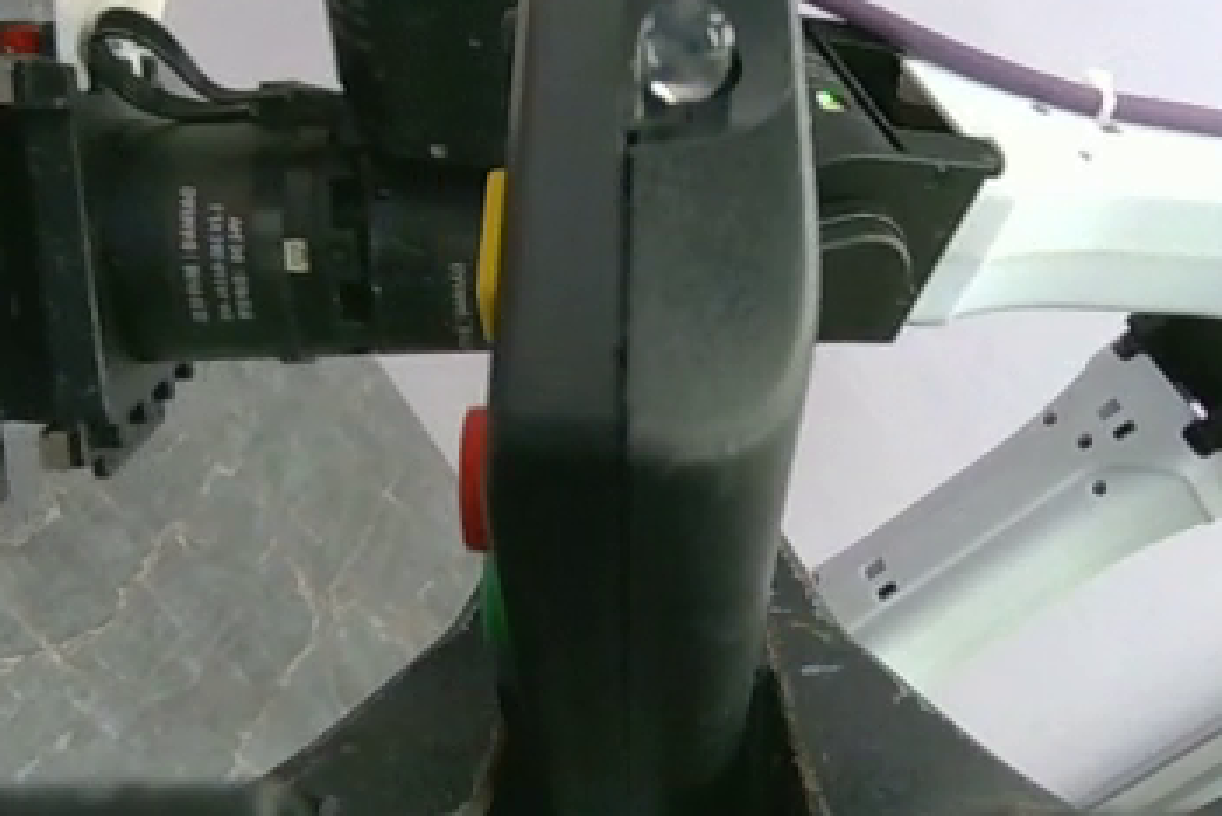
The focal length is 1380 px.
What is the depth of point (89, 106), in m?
0.29
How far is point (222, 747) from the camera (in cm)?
47.5
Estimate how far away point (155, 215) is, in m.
0.30
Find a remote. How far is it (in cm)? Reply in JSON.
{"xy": [639, 404], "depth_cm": 5.7}
